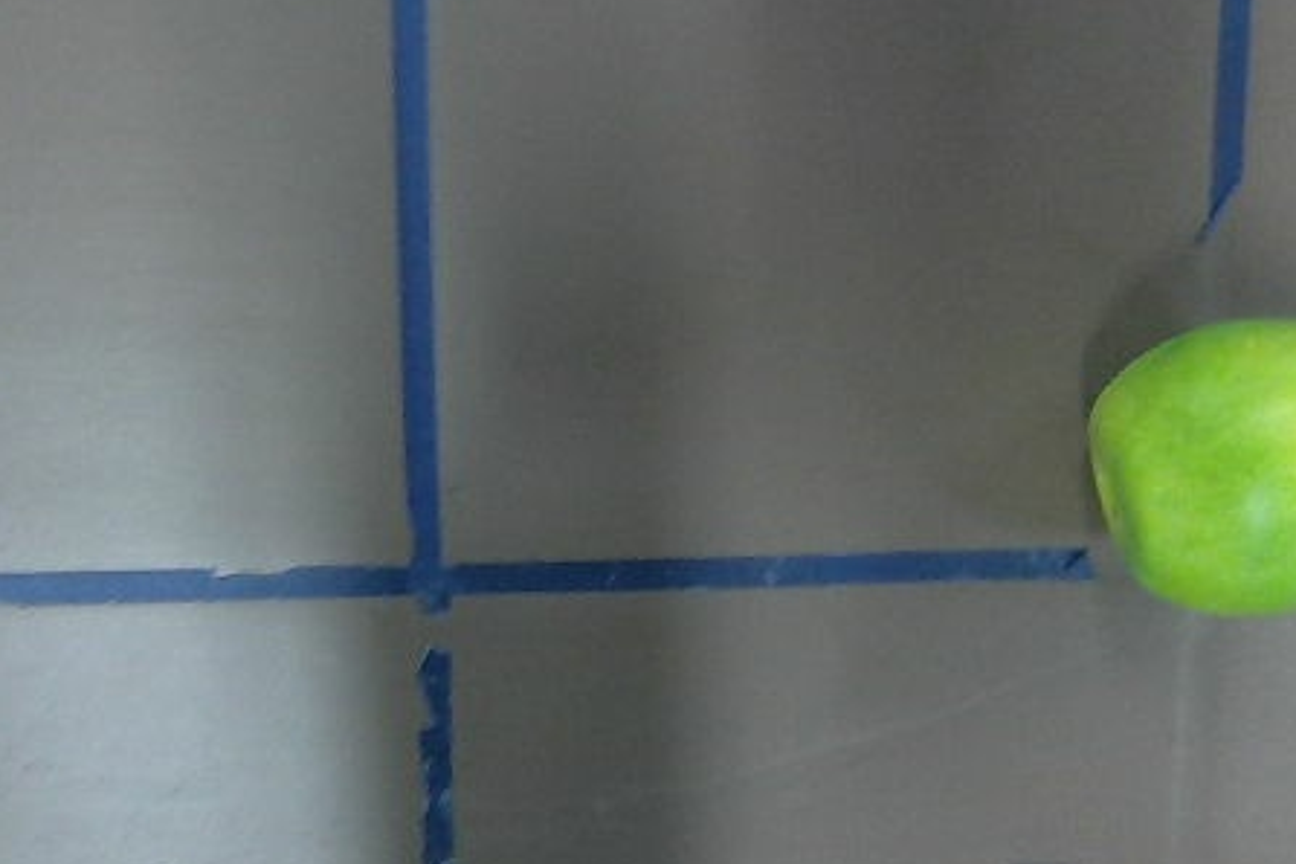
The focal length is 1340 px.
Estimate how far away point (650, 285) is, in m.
0.394
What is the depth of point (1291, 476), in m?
0.368
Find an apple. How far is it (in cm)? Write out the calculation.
Position in the image: (1245, 445)
Endpoints: (1246, 320), (1246, 613)
Apparent size = 613 - 320 = 293 px
Real size ≈ 8.3 cm
Depth = focal length × real size / apparent size = 1340 × 8.3 / 293 = 38.0 cm
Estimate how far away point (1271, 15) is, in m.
0.397
